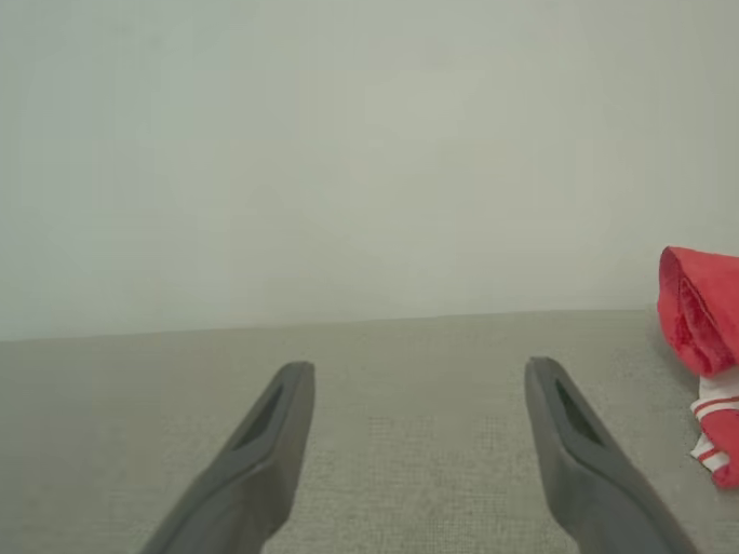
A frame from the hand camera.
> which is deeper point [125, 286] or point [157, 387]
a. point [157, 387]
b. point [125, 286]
b
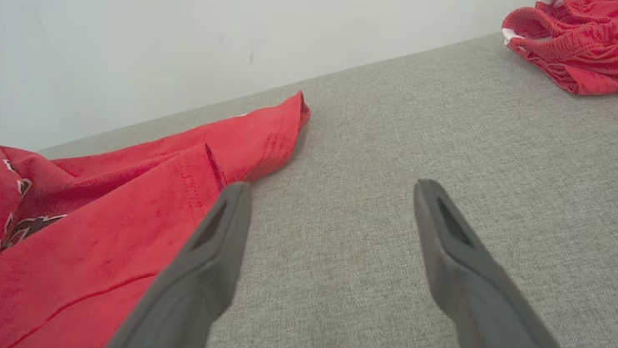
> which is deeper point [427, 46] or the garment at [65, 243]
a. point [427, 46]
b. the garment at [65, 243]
a
